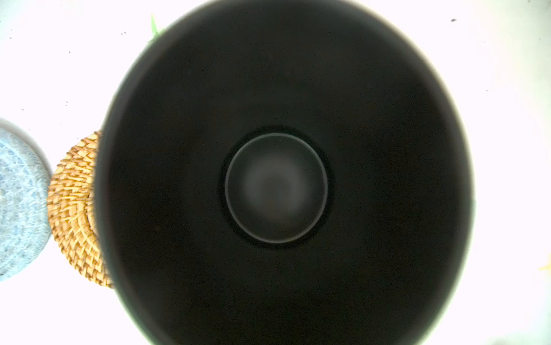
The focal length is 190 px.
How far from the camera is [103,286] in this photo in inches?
5.39

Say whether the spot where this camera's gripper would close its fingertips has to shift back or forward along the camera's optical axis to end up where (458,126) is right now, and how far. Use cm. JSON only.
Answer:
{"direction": "back", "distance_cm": 4.7}

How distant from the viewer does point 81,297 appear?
0.141 m

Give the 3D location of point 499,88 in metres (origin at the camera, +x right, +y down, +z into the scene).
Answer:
(0.178, -0.069, 0.150)

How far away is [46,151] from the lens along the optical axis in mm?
139

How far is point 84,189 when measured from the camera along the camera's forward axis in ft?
0.443

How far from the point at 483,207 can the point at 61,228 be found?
1.028ft

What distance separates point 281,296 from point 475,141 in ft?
0.607

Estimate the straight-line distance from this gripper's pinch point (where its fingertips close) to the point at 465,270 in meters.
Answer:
0.165

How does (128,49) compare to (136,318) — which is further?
(128,49)

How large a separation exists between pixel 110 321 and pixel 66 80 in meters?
0.167

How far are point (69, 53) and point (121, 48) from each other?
37 mm

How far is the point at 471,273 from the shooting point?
0.495ft

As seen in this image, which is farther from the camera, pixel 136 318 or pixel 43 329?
pixel 43 329

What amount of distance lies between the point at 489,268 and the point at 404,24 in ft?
0.620

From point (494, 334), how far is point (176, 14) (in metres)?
0.336

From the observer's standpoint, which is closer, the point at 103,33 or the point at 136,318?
the point at 136,318

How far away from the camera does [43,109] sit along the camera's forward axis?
0.139m

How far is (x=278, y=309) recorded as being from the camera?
0.253ft

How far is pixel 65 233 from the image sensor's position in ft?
0.440

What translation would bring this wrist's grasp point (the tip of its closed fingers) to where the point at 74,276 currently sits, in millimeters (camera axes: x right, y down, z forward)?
(-142, 13, 46)

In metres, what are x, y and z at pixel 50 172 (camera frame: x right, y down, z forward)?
(-0.157, -0.008, 0.138)

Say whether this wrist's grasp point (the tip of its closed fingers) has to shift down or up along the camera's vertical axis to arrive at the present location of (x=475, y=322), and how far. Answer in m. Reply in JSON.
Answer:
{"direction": "down", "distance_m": 0.052}

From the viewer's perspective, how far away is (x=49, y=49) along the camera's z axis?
139 millimetres

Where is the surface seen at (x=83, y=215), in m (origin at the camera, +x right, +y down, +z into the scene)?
(-0.131, 0.021, 0.135)
